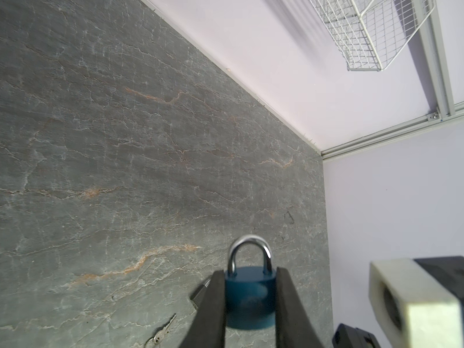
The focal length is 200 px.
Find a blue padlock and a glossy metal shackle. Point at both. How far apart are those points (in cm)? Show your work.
Blue padlock: pixel (249, 282), depth ~ 8.1 cm
Glossy metal shackle: pixel (255, 239), depth ~ 9.0 cm
Offset across the image ~ 1.4 cm
Depth offset = 9.0 - 8.1 = 0.9 cm
Total distance = sqrt(offset across the image**2 + depth offset**2) = sqrt(1.4**2 + 0.9**2) = 1.7 cm
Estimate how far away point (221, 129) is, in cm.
45.9
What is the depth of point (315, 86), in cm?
57.6
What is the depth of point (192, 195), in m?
0.369
